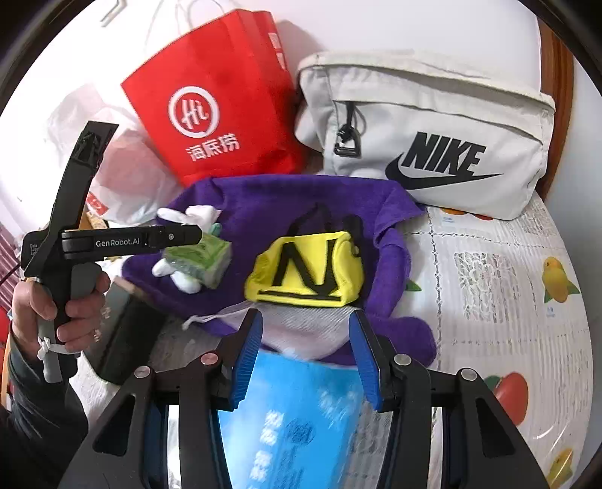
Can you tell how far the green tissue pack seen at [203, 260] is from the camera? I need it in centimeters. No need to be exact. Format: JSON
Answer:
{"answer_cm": 24}
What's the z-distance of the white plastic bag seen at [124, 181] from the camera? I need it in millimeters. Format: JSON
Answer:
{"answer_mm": 301}
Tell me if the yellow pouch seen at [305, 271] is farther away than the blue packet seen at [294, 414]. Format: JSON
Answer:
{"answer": true}
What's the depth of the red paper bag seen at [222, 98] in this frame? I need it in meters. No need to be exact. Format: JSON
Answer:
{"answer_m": 0.23}
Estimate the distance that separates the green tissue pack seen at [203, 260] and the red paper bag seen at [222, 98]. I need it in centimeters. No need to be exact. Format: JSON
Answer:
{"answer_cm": 21}
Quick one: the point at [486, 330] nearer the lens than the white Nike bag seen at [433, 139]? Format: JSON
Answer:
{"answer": true}
